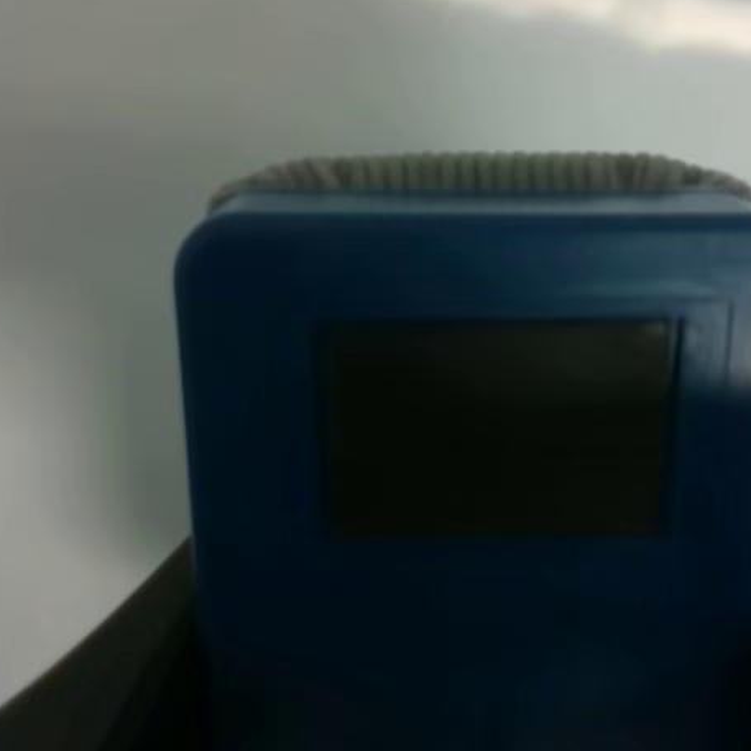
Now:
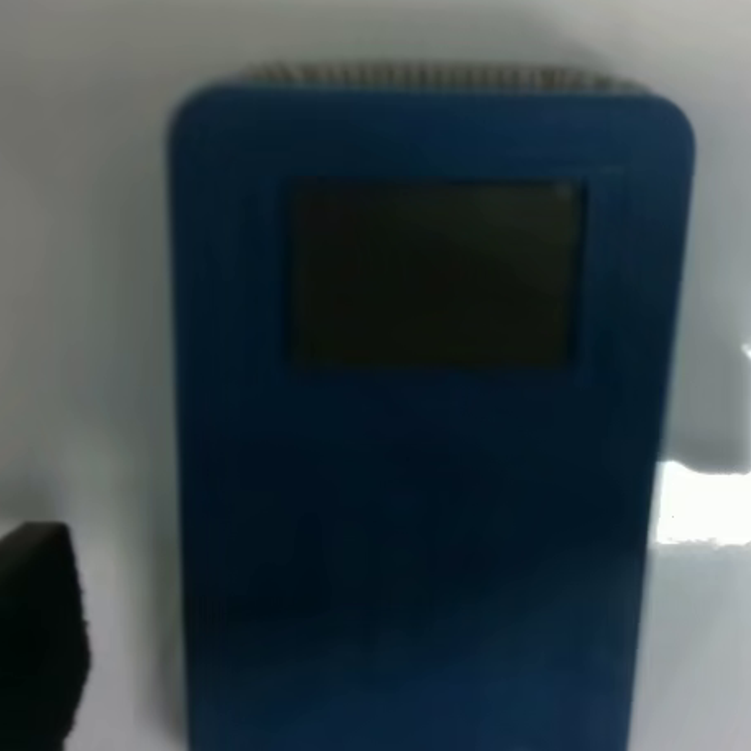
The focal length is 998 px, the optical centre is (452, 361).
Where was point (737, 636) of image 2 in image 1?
hidden
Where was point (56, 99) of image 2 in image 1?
out of view
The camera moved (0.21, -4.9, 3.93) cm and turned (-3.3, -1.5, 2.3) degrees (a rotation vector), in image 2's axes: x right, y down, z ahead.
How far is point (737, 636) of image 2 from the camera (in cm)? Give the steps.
In image 1: hidden, so can't triangulate
Depth by eye ≈ 14.6 cm
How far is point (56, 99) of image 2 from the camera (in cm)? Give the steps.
In image 1: out of view, so can't triangulate
Depth by eye ≈ 11.5 cm
